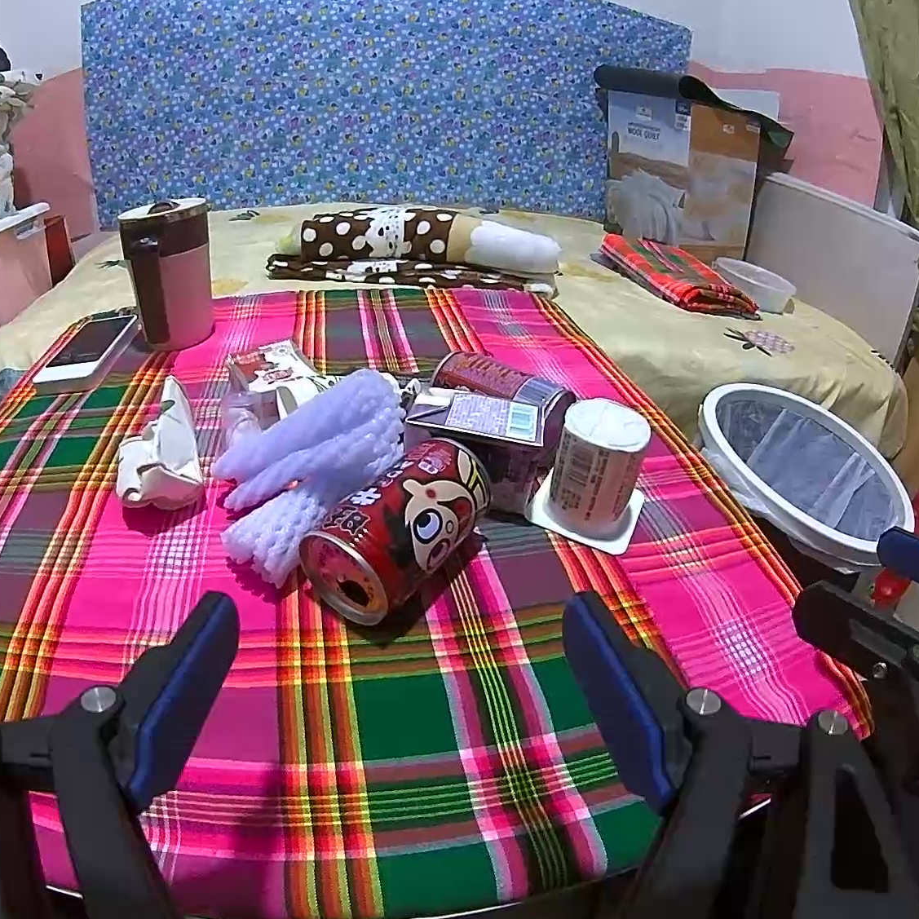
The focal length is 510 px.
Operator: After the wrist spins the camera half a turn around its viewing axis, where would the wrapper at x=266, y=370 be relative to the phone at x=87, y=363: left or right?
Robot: left
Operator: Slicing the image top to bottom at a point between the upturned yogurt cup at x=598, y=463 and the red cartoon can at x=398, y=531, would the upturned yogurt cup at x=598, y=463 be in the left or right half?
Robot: right
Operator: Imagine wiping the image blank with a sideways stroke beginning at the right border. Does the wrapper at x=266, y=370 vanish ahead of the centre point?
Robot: no
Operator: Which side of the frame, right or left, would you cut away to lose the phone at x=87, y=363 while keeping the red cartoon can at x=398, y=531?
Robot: left
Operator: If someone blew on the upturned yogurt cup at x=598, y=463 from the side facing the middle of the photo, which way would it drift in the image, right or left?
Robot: right
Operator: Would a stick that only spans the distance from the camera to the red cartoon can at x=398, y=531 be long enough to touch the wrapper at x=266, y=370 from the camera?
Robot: no
